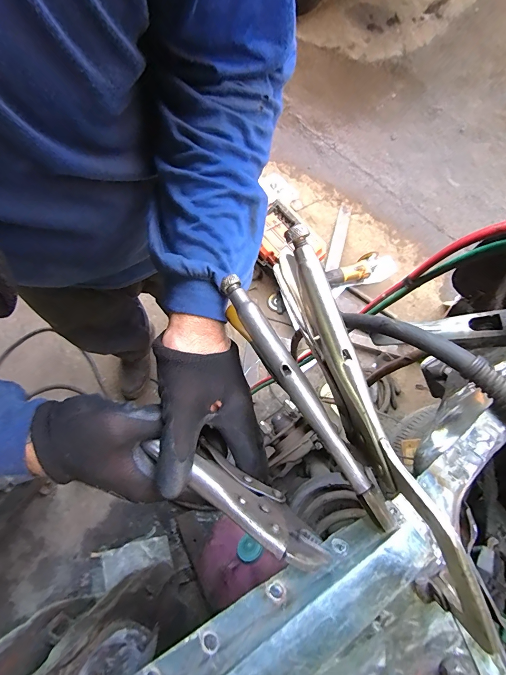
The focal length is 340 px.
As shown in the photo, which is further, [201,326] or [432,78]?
[432,78]

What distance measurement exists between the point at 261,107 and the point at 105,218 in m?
0.176

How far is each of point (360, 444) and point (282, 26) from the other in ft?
1.030

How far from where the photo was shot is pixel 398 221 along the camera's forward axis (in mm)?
1504

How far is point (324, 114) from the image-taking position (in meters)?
1.628

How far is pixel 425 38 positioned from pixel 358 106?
514mm

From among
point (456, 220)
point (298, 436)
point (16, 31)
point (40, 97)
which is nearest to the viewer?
point (16, 31)

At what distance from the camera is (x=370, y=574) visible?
225 mm

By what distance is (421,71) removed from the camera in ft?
5.475

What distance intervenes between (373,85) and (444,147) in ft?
1.583

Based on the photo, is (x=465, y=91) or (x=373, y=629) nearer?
(x=373, y=629)

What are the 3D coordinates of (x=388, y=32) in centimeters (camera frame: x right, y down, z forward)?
(70.7, -159.4, 171.8)

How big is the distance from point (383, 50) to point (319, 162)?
751 mm

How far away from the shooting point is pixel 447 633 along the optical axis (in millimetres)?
239

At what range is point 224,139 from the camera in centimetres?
27.1

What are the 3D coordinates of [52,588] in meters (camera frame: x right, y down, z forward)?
(-0.704, 0.881, 1.201)

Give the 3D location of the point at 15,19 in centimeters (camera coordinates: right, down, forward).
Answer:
(-11.2, -15.0, 15.6)

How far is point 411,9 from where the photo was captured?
170.1cm

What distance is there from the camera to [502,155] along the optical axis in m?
1.504

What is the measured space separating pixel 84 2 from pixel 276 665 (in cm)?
39.1

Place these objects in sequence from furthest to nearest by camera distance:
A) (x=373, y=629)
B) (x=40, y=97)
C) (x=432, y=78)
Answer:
(x=432, y=78), (x=373, y=629), (x=40, y=97)

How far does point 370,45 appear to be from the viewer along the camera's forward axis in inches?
66.60

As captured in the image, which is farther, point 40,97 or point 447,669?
point 447,669
